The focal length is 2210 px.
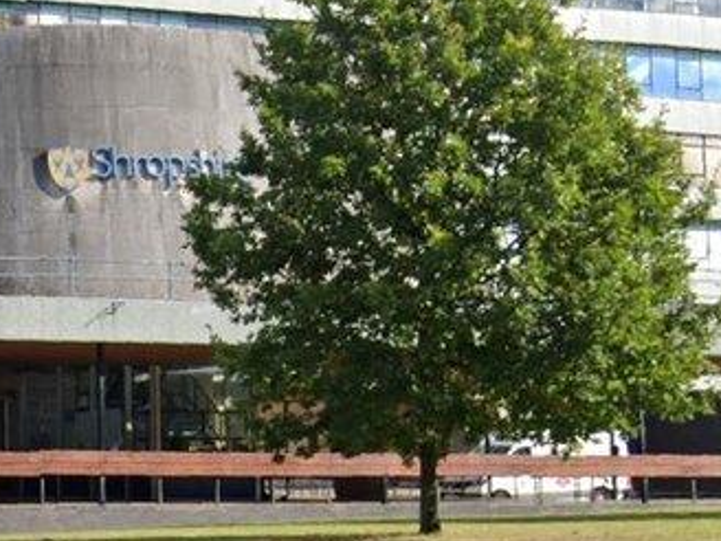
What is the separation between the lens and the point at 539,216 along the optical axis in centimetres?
3196

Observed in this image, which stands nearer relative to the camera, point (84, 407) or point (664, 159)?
point (664, 159)

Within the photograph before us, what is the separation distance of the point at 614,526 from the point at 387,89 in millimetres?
8349

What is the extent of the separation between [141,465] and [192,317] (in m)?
3.25

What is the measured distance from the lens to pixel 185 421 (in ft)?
163

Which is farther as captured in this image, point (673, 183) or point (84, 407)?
point (84, 407)

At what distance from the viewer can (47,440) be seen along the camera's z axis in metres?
49.9

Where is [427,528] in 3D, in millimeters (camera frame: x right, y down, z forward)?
(1014, 3956, 34185)

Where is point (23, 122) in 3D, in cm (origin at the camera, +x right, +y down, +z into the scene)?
(-722, -320, 4701)

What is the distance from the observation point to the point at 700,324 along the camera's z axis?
35.3 m

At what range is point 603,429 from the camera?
111ft

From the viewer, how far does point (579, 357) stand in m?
32.3

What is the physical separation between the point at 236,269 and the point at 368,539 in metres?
4.64

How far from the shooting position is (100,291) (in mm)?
46334

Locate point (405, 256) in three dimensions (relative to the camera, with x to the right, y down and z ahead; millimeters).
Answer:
(652, -210, 32766)

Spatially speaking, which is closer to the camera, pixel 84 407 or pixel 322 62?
pixel 322 62

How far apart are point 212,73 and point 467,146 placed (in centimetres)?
1681

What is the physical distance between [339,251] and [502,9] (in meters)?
4.36

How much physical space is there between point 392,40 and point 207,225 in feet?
12.9

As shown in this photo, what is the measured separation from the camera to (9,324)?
4323 cm

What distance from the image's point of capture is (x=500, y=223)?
32382 mm
